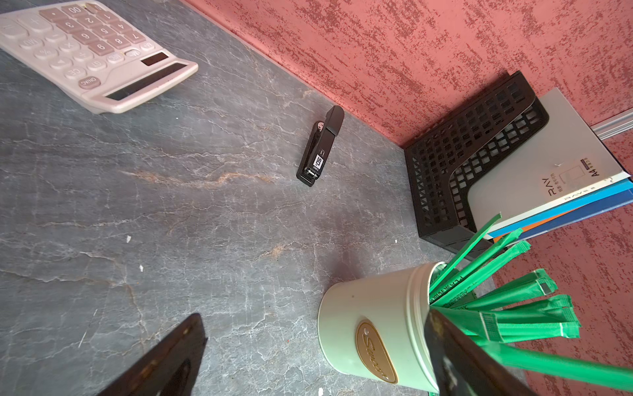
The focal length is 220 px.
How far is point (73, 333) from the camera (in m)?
0.170
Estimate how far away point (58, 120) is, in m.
0.213
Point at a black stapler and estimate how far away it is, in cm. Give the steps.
Pixel: (326, 128)
Edges: (303, 182), (335, 105)
Apparent span = √((335 - 303)² + (182 - 105)²) = 83 px
True span ≈ 14.8 cm
Distance = focal length · true span / apparent span = 220 · 14.8 / 83 = 39.2 cm
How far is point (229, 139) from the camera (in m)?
0.318
